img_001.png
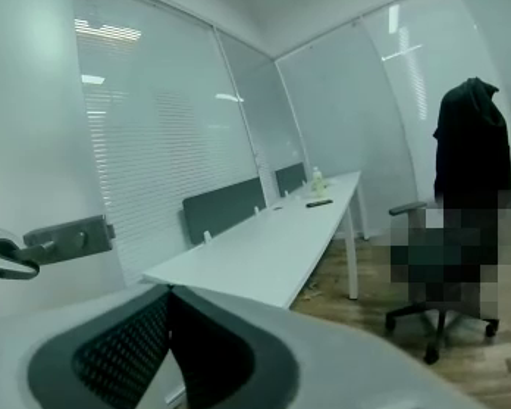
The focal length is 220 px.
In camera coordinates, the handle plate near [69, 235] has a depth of 31 cm.
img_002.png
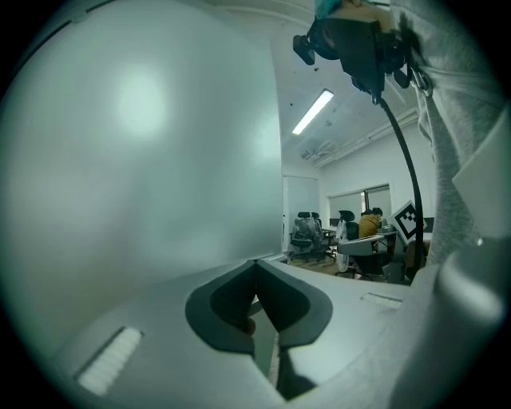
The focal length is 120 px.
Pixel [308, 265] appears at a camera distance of 225 cm.
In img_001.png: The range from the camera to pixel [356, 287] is 159 cm.
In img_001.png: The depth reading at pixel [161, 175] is 95 cm.
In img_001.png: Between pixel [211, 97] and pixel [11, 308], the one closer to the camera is pixel [11, 308].
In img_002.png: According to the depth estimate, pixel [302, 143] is 323 cm from the camera.
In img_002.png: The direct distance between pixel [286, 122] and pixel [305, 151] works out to 115 cm.
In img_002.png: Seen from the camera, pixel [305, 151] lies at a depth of 351 cm.
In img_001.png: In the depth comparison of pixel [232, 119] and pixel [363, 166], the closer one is pixel [232, 119].
